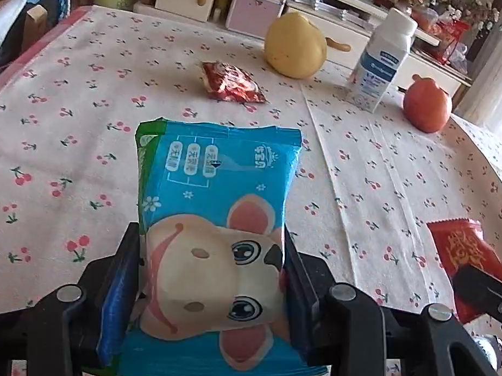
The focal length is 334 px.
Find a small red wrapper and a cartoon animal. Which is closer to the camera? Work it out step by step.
Small red wrapper: pixel (230, 75), depth ≈ 31.1 cm
Cartoon animal: pixel (211, 284), depth ≈ 9.1 cm
Comparison: 9.1 < 31.1
Closer: cartoon animal
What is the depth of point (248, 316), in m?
0.087
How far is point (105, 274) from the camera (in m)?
0.086
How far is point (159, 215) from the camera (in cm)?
10.4
